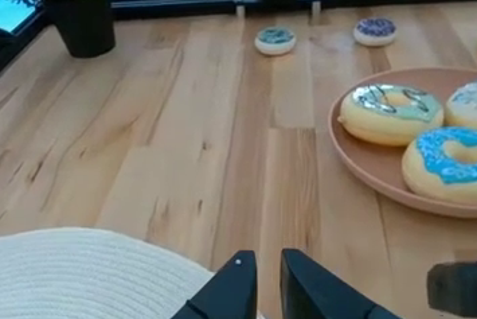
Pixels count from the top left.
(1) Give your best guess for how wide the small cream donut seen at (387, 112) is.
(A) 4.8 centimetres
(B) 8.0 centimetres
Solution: (B) 8.0 centimetres
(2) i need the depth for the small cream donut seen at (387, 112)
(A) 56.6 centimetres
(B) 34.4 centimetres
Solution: (B) 34.4 centimetres
